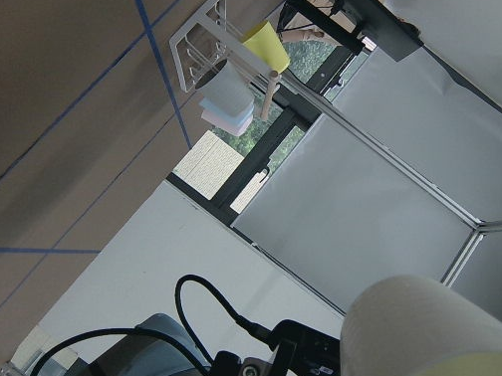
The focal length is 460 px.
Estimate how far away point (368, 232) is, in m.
2.832
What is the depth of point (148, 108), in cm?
88.5
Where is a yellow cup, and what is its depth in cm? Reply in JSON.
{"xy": [260, 39], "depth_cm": 80.1}
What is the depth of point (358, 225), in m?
2.827
